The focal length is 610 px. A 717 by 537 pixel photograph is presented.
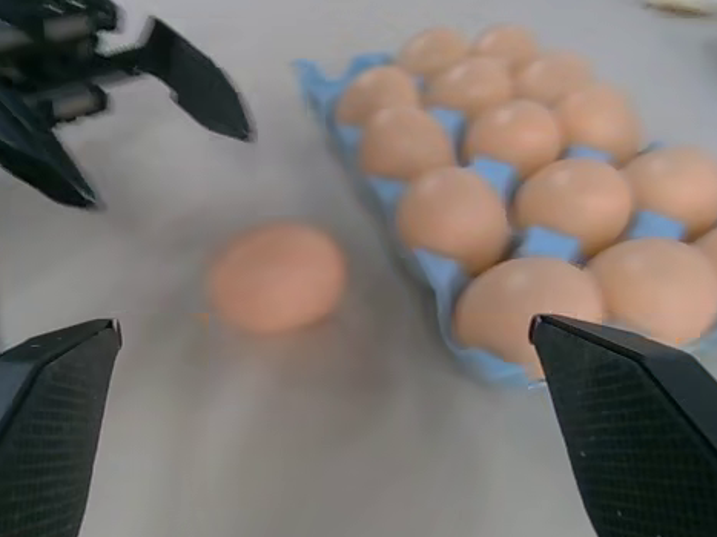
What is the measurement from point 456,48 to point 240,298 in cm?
20.0

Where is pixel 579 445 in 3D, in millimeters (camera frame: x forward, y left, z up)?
(91, -32, -26)

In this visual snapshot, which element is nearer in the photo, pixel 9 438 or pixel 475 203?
pixel 9 438

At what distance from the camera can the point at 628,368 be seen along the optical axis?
3.09 inches

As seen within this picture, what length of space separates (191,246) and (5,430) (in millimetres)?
207

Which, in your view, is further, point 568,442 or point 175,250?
point 175,250

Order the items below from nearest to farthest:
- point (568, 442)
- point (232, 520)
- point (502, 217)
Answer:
point (568, 442) < point (232, 520) < point (502, 217)

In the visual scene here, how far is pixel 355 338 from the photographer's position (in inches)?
8.91

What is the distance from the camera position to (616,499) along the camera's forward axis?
0.08 meters

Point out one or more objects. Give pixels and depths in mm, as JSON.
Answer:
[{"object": "egg", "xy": [278, 275], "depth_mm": 207}]

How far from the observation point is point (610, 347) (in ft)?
0.28

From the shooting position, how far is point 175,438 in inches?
7.42

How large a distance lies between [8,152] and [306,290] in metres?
0.12

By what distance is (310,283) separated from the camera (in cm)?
21.2

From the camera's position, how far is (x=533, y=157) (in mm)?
266

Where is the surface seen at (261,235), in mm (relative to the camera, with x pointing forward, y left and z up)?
(216, 35, 12)

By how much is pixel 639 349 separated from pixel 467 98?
0.24m

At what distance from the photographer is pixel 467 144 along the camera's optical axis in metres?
0.28
